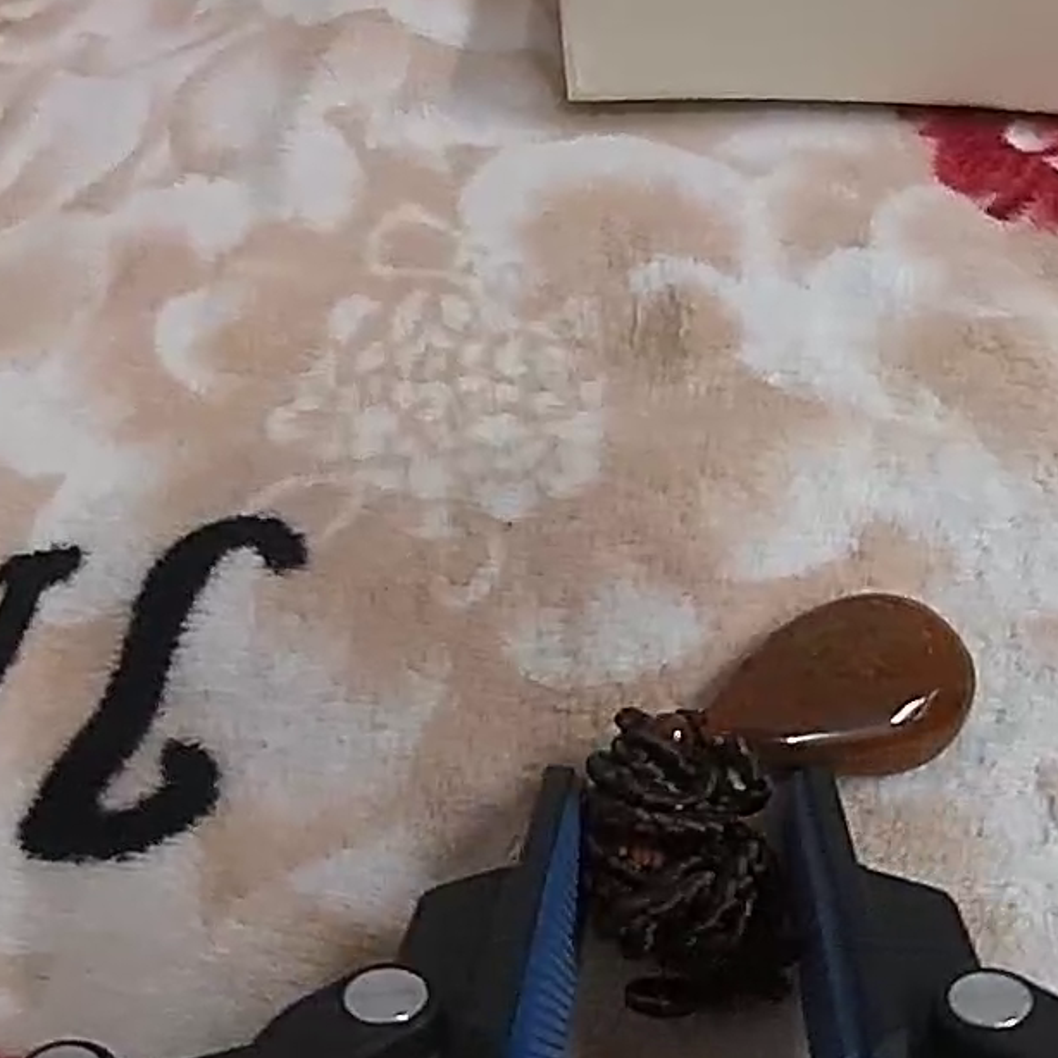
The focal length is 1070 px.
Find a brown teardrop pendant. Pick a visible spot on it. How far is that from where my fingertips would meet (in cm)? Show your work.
Where the fingertips would meet: at (681, 815), depth ≈ 13.1 cm
Brown teardrop pendant: at (845, 695), depth ≈ 13.1 cm
Ahead = object depth - fingertip depth = 13.1 - 13.1 = 0.0 cm
Right of the fingertips ≈ 2.0 cm
Down from the fingertips ≈ -1.5 cm
Total distance = √(ahead² + right² + down²) = √(0.0² + 2.0² + (-1.5)²) = 2.5 cm
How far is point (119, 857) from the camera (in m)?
0.12
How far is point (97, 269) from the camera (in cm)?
18.6
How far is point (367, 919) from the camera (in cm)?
11.7
